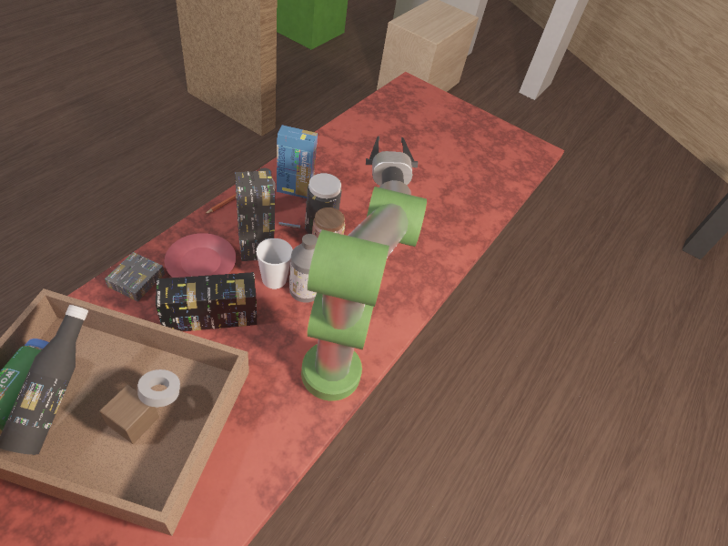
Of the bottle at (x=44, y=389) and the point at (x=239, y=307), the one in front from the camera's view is the bottle at (x=44, y=389).
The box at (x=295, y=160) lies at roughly 49.2 inches from the camera.
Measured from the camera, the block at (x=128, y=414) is 33.9 inches away.
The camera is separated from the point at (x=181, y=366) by 39.1 inches.
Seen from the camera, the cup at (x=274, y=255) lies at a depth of 44.8 inches.
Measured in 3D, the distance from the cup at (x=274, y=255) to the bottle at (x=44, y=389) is 19.4 inches.
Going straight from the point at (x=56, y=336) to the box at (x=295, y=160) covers 25.0 inches.
